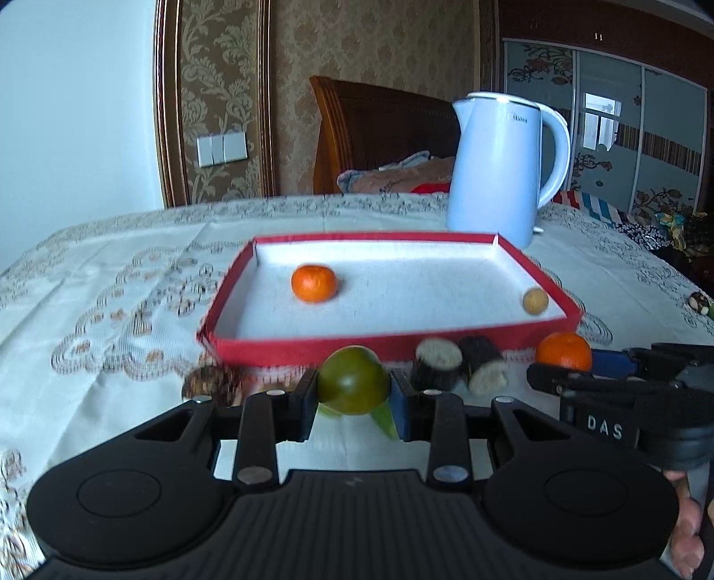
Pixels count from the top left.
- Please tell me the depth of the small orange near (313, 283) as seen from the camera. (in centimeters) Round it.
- Maybe 31cm.
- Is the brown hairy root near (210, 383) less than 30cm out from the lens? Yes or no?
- yes
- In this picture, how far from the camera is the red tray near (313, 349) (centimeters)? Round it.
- The red tray near (313, 349) sits about 23cm away.
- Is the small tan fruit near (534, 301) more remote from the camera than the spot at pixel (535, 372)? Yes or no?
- yes
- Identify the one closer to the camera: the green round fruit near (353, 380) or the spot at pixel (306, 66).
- The green round fruit near (353, 380) is closer.
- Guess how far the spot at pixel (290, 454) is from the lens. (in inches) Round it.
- 7in or so.
